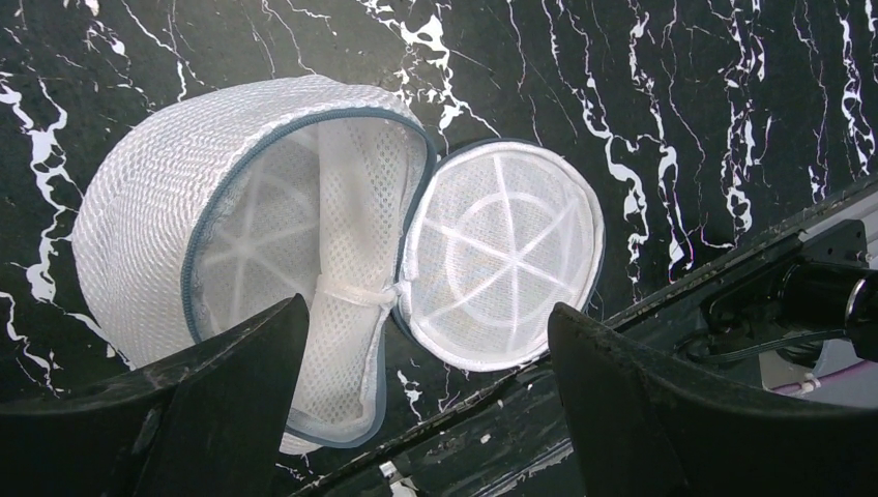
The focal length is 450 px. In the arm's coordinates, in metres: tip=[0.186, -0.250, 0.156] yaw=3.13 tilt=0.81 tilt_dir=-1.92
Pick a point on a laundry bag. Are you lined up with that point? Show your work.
Laundry bag: pixel (272, 194)
Going straight down, the gripper lands at: (368, 266)
Gap right in the image ≈ -0.048 m
Gap up in the image ≈ 0.039 m
Image right, in the arm's axes = (cos(yaw), sin(yaw)) = (cos(3.13), sin(3.13)) = (-1.000, 0.012)
Image up, in the arm's axes = (-sin(yaw), cos(yaw)) = (-0.012, -1.000)
Move = gap right · image right + gap up · image up = -0.048 · (-1.000, 0.012) + 0.039 · (-0.012, -1.000) = (0.048, -0.040) m
Target = tip + move = (0.186, -0.250) + (0.048, -0.040) = (0.234, -0.290) m
Length of the move = √(0.048² + (-0.040)²) = 0.062 m
Lined up (within 0.02 m)? 0.062 ≥ 0.02, so no
